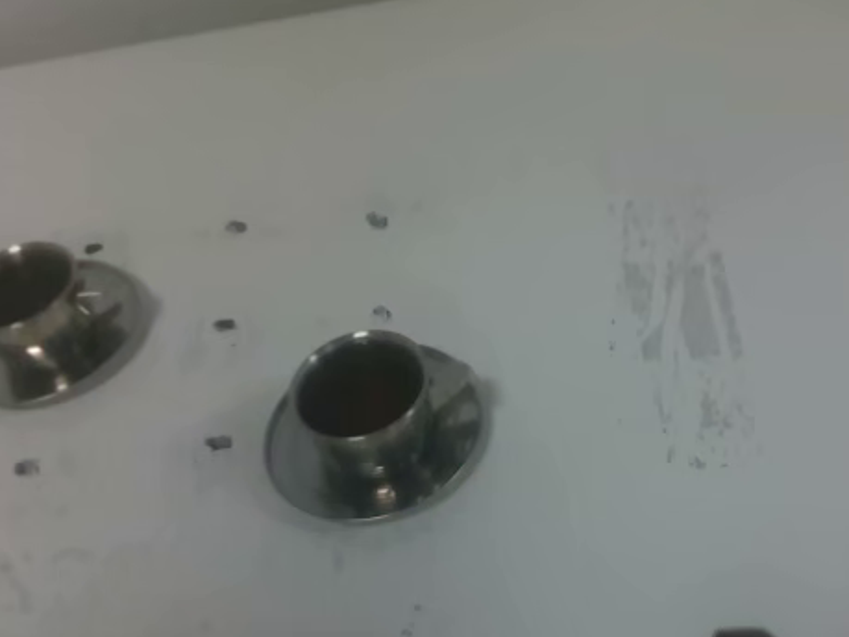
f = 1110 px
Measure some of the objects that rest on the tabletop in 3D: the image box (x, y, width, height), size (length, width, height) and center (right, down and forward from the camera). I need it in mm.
- metal saucer: [265, 346, 223, 176], [94, 67, 17], [-19, 53, 460] mm

